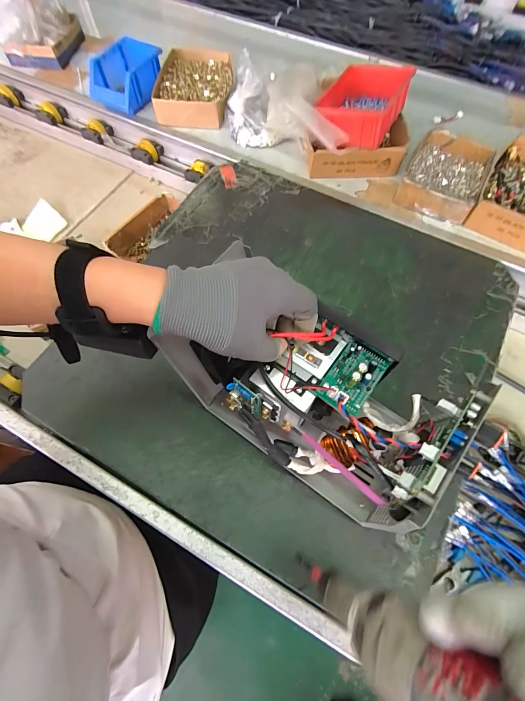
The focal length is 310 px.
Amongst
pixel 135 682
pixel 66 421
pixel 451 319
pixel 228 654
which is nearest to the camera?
pixel 135 682

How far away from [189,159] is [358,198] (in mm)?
388

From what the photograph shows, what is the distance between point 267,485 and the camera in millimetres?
383

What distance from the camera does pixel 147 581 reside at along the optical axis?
381 millimetres

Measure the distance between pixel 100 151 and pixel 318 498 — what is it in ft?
2.97

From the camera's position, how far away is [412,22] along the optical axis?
1.10 m

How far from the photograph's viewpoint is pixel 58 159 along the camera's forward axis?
804mm

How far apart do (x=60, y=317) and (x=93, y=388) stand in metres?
0.24

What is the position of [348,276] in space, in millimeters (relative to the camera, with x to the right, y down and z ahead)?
(147, -122, 549)

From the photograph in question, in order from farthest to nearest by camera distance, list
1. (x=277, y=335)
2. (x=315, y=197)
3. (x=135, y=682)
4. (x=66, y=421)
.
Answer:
(x=315, y=197) → (x=66, y=421) → (x=135, y=682) → (x=277, y=335)

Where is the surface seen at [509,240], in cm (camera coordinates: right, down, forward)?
(43.5, -18.9, 57.5)

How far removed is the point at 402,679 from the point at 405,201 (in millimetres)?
687

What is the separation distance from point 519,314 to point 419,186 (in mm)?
291

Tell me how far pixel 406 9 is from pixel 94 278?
1534mm

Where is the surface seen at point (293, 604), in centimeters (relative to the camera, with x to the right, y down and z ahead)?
(3.5, 28.7, 33.0)

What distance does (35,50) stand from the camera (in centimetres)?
78.7

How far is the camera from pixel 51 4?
2.630ft

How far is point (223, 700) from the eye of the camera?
34.00 inches

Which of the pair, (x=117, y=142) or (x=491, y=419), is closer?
(x=491, y=419)

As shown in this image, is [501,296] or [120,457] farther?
[501,296]

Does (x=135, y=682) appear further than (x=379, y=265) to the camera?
No

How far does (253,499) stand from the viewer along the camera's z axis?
1.230ft

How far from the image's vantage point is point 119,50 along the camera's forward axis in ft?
2.44
